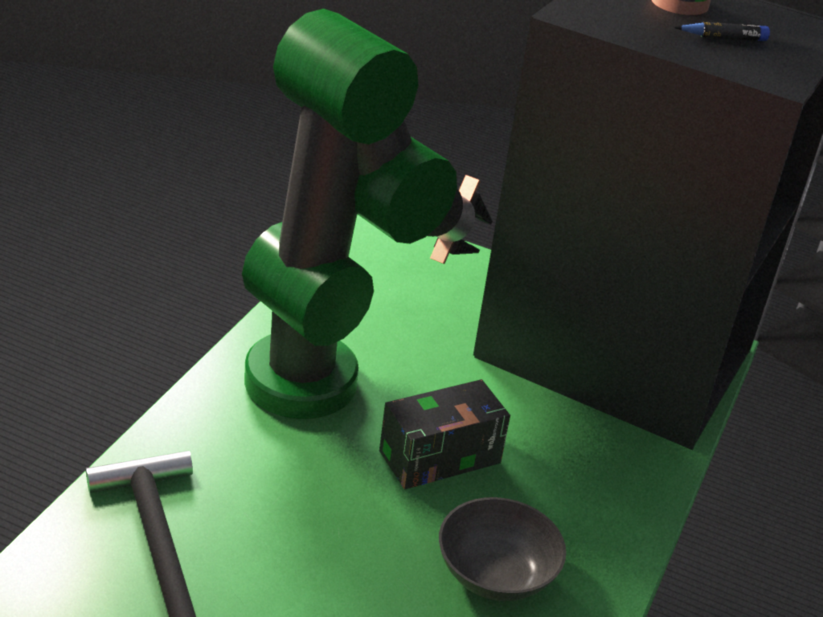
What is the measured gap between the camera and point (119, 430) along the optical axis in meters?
2.732

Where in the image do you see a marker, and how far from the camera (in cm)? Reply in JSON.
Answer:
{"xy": [727, 30], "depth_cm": 135.1}

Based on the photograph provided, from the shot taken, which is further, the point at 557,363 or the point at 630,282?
the point at 557,363

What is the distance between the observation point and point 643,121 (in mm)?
1344

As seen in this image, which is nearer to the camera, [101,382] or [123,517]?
[123,517]

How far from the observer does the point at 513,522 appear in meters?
1.358

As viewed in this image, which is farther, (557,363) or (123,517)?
(557,363)

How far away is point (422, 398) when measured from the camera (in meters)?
1.428

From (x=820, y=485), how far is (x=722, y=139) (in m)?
1.722

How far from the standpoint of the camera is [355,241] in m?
1.806

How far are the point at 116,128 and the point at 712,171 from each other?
2735 millimetres

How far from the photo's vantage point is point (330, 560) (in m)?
1.321

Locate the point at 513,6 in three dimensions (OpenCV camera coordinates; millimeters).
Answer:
(316, -932, 3935)

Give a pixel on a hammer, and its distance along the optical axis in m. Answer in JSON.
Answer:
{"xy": [153, 516], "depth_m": 1.309}

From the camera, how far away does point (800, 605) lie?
253.4 centimetres

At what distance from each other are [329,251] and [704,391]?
462mm

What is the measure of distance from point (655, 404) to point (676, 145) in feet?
1.102

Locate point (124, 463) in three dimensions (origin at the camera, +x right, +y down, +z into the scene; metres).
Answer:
(-0.307, 0.165, 1.366)

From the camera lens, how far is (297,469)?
1.424m
